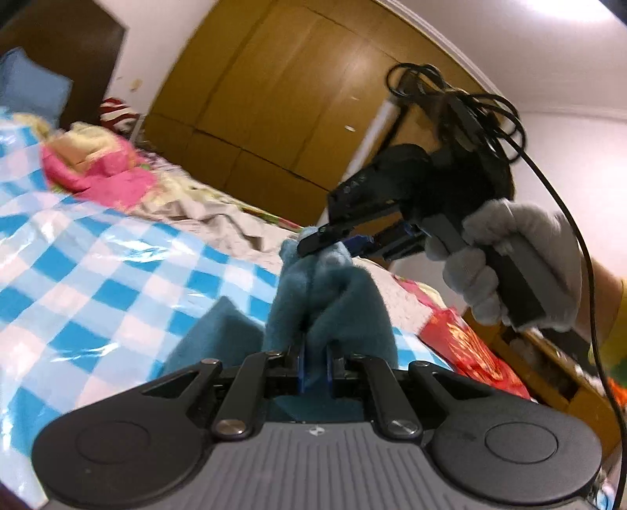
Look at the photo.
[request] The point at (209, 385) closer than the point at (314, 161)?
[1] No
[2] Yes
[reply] 2
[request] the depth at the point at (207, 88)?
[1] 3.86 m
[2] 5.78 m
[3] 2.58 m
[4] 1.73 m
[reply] 4
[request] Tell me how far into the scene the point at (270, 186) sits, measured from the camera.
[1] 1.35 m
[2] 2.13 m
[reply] 2
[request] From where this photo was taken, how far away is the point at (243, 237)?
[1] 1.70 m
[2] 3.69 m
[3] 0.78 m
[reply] 3
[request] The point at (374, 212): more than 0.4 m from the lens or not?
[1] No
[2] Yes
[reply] 1
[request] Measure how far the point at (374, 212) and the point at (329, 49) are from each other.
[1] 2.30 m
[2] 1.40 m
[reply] 1
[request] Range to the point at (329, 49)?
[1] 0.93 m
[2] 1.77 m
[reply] 2
